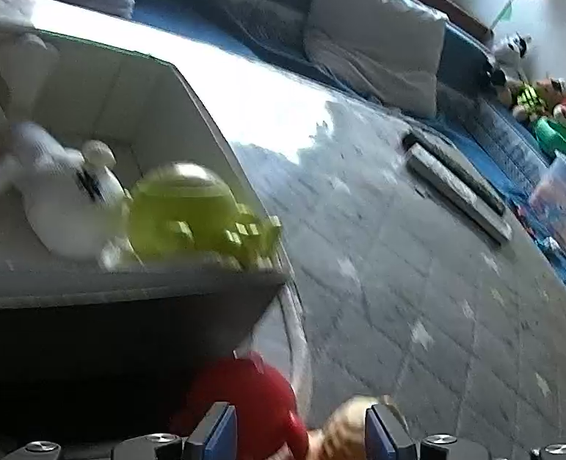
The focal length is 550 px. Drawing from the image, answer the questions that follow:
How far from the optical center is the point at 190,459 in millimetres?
102

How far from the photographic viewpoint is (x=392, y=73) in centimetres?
197.0

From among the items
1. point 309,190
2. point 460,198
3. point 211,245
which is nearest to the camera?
point 211,245

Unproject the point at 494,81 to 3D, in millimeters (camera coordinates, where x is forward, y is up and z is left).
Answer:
(2295, 693, -949)

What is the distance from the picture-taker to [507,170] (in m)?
2.117

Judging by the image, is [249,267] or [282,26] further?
[282,26]

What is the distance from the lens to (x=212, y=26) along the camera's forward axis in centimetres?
165.0

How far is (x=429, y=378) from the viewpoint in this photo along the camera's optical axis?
1.151 ft

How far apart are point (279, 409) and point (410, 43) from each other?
6.546ft

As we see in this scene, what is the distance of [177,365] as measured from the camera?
246 millimetres

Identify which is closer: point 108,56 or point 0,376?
point 0,376

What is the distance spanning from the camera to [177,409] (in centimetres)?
23.8

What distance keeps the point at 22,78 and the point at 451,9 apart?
8.691 feet

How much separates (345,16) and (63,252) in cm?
185.9

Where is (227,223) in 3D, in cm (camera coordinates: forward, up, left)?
(22.5, 0.3, 2.3)

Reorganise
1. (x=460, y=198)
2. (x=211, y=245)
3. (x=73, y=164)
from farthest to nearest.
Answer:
(x=460, y=198) > (x=73, y=164) > (x=211, y=245)

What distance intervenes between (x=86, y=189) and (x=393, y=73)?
6.228 feet

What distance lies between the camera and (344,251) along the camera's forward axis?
41.1 cm

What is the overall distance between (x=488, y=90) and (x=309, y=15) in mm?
942

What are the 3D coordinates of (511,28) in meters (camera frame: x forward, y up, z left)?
(2.465, 1.045, -1.134)

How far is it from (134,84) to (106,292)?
20.7cm

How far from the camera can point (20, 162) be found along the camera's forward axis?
25.2cm

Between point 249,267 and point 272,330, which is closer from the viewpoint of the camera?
point 249,267
